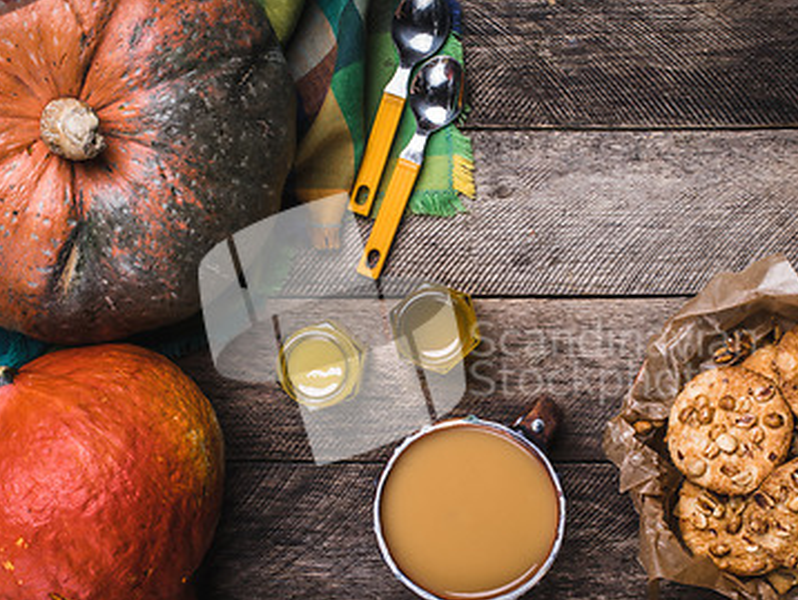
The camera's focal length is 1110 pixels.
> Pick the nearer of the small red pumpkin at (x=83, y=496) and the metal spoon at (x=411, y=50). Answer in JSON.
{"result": "small red pumpkin"}
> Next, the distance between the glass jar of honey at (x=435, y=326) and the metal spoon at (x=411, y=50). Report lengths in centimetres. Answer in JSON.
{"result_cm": 16.8}
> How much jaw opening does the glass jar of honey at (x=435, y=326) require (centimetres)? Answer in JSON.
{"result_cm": 5.0}
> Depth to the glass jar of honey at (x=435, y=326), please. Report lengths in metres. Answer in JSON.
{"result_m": 0.655}
